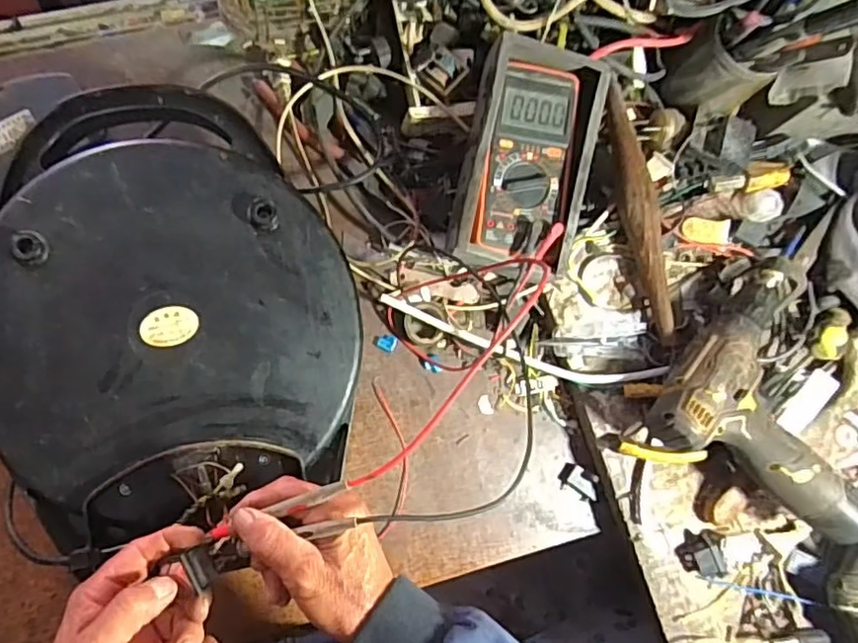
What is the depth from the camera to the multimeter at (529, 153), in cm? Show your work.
Opposite edges: (538, 40), (489, 263)
Physical size across the line of sight ≈ 20.6 cm
Apparent size = √((538 − 489)² + (263 − 40)²) = 228 px
Focal length ≈ 610 px
Depth = focal length × physical size / apparent size = 610 × 20.6 / 228 = 55.1 cm
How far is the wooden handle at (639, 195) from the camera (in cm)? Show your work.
Opposite edges: (616, 77), (661, 344)
Physical size across the line of sight ≈ 25.9 cm
Apparent size = √((661 − 616)² + (344 − 77)²) = 271 px
Depth = focal length × physical size / apparent size = 610 × 25.9 / 271 = 58.3 cm
